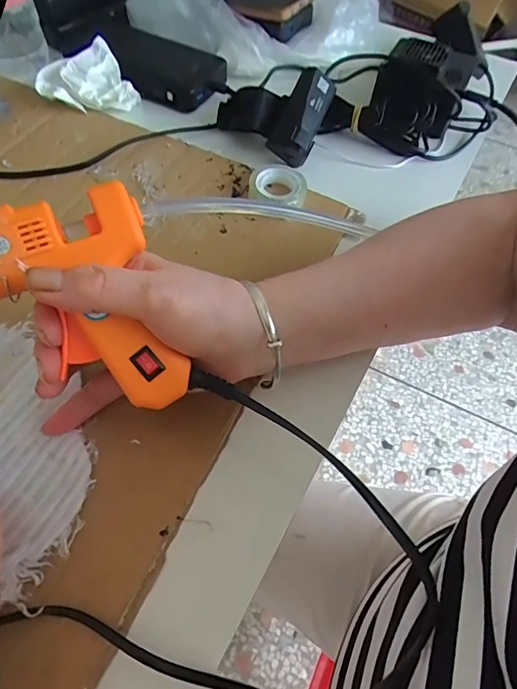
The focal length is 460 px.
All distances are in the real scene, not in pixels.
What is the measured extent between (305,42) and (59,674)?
21.44 inches

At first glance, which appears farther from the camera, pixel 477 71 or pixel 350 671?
pixel 477 71

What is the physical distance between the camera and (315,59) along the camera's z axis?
0.479 m

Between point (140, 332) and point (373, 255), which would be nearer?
point (140, 332)

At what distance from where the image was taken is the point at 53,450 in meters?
0.252

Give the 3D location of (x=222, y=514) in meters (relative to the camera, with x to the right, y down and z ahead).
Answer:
(-0.019, 0.093, 0.248)

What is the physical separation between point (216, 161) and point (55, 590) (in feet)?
1.095

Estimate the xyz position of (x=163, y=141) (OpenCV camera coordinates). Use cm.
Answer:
(-8.5, -18.2, 40.9)

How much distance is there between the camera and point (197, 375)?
23.7cm

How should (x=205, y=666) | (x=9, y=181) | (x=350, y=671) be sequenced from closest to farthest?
(x=205, y=666) < (x=350, y=671) < (x=9, y=181)

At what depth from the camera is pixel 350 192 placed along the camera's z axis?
1.496ft

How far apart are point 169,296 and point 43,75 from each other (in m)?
0.345

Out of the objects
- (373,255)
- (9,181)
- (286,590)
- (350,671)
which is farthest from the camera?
(286,590)

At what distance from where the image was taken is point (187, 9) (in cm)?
44.9

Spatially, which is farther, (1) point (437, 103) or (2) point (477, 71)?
(2) point (477, 71)

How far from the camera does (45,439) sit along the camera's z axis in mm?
255

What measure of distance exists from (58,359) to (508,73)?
24.89 inches

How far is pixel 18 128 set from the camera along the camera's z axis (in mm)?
412

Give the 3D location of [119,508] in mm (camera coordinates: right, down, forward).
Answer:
(-73, 87, 240)

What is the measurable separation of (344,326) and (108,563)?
175 millimetres

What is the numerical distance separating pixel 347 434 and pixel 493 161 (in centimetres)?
120.7

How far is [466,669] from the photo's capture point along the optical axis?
18.4cm

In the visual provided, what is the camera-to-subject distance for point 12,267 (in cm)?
20.9
